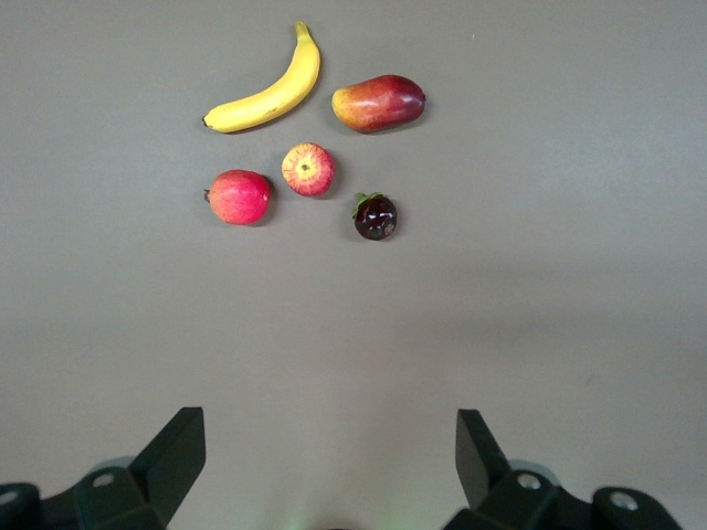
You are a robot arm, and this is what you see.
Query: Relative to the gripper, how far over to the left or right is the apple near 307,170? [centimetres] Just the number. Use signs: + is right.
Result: -5
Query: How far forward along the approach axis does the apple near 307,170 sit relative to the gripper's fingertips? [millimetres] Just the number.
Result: 405
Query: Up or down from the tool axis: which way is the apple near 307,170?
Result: up
